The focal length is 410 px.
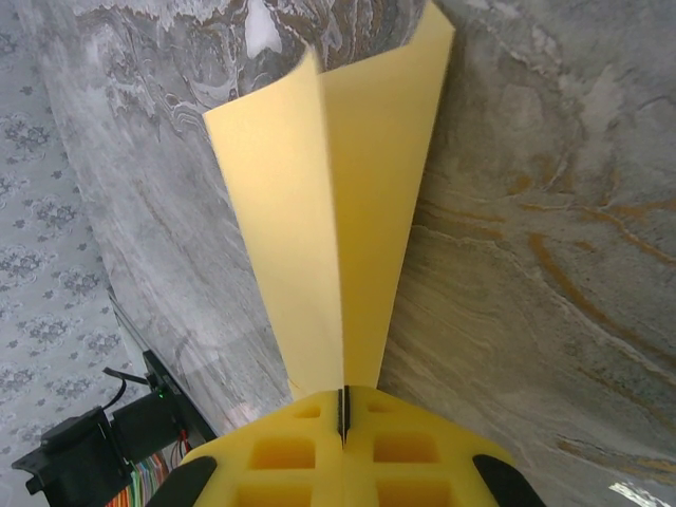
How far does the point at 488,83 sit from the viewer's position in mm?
80

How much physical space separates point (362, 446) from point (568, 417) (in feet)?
0.18

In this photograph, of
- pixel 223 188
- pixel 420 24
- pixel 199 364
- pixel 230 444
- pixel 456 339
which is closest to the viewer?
pixel 230 444

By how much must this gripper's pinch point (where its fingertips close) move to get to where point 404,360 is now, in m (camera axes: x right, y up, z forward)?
(0.019, 0.002, 0.036)

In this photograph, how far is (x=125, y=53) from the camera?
9.32 inches

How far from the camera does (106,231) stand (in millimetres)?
494

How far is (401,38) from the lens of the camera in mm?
92

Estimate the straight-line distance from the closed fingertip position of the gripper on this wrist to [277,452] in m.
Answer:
0.03

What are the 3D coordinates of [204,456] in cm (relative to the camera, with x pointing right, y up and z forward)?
(-2.1, -3.1, 6.3)

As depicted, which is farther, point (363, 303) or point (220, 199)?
point (220, 199)

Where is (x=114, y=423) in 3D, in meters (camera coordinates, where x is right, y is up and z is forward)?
(-0.233, -0.175, 0.423)

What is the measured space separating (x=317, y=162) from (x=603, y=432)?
0.09 m

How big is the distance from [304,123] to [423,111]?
37 mm

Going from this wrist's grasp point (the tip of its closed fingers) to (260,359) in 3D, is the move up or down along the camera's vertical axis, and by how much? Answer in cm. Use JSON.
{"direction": "down", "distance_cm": 2.3}

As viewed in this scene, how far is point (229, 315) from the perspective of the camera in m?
0.24

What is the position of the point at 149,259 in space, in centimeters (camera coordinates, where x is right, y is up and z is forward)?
(-16.7, -0.5, 36.0)

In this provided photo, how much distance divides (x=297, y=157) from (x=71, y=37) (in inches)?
12.53

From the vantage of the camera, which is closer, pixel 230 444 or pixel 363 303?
pixel 230 444

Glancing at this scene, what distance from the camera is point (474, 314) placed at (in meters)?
0.10

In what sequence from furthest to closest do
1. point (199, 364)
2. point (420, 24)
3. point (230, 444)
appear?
point (199, 364), point (420, 24), point (230, 444)

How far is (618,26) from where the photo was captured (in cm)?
6.2

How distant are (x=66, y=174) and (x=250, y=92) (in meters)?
0.58

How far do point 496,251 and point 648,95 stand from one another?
3.9 centimetres

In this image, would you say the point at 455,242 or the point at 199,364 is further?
the point at 199,364

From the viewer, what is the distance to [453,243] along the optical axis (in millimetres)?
100

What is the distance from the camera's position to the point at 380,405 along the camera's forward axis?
0.265 ft

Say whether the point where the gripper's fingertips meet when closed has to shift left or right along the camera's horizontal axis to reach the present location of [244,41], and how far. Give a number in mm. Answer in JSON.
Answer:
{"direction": "left", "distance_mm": 34}
